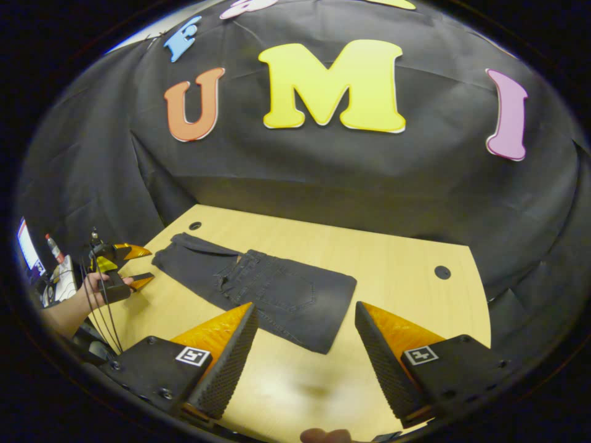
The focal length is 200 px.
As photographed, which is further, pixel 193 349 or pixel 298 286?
pixel 298 286

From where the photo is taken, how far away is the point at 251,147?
0.54 m

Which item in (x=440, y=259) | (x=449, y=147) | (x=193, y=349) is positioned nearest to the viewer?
(x=193, y=349)

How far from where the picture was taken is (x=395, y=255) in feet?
1.63

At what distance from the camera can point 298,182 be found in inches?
21.60

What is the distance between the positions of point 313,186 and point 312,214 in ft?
0.41

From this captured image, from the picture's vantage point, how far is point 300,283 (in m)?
0.43

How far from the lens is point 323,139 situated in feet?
1.44

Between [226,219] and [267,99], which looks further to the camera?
[226,219]

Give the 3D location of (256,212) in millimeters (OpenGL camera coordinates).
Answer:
(-149, 39, -742)

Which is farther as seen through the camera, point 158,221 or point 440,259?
point 158,221

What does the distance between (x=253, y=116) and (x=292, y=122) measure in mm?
122

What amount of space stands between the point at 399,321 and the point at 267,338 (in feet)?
1.07

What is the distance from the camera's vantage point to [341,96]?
0.35 metres

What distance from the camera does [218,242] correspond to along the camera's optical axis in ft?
2.03

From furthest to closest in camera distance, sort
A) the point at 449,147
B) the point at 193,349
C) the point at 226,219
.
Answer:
the point at 226,219
the point at 449,147
the point at 193,349

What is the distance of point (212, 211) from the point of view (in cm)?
79.8

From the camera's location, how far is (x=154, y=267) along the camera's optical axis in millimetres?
514

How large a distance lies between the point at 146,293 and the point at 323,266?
20.85 inches

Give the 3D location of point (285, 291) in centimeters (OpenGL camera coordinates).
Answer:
(-2.4, -17.7, -41.4)

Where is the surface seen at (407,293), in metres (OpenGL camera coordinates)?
(0.263, -0.193, -0.387)

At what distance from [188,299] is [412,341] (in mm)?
503

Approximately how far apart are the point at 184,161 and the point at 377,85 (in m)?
0.72
